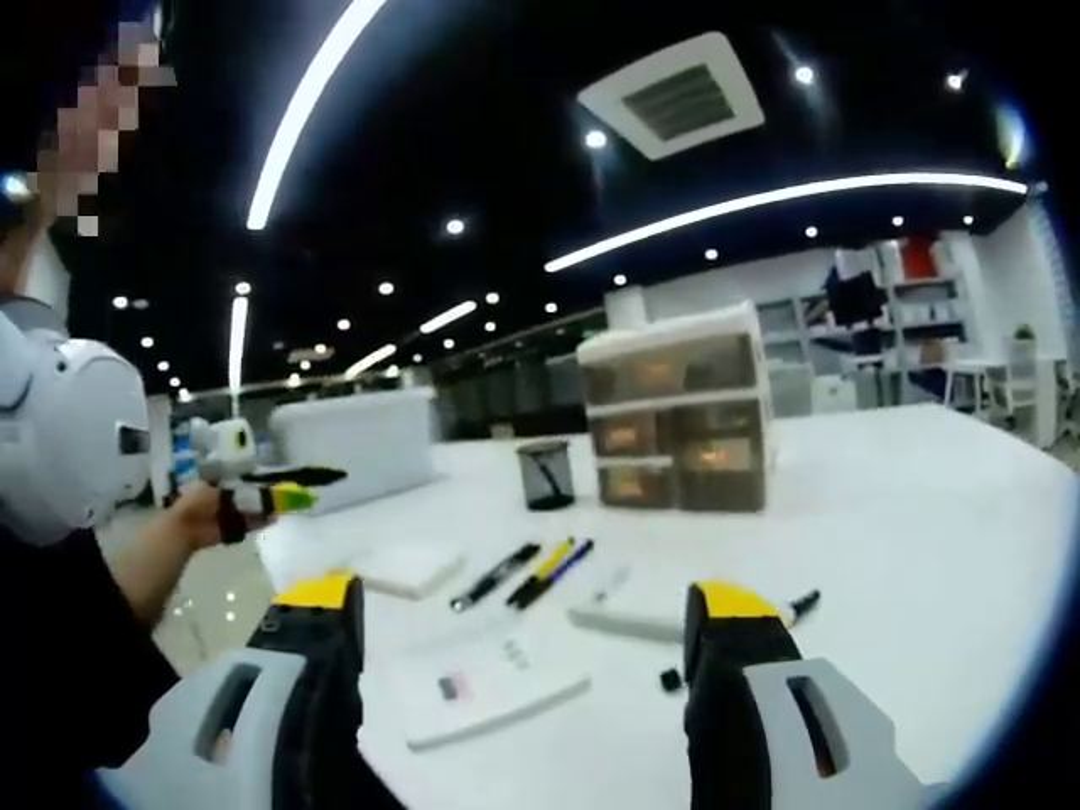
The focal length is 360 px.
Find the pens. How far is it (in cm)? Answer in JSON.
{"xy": [532, 577], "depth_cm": 31.1}
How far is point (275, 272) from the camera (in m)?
2.97
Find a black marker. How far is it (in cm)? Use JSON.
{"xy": [807, 601], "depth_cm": 16.1}
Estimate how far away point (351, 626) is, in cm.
7.8
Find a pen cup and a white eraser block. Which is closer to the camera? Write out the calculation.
Pen cup: at (544, 475), depth ≈ 52.9 cm
White eraser block: at (410, 572), depth ≈ 32.7 cm
Comparison: 32.7 < 52.9
Closer: white eraser block
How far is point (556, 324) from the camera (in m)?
5.59
